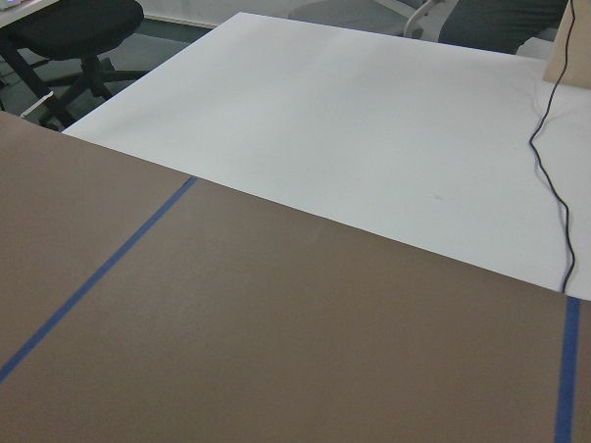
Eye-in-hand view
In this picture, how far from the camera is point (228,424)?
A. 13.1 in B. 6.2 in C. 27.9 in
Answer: A.
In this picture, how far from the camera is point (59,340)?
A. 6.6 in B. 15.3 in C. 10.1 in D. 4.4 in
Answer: B.
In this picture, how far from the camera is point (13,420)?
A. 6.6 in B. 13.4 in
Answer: B.
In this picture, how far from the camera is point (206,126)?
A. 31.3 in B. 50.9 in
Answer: A.
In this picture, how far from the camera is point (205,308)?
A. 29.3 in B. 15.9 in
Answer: B.
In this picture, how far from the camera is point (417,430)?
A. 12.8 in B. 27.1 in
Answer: A.
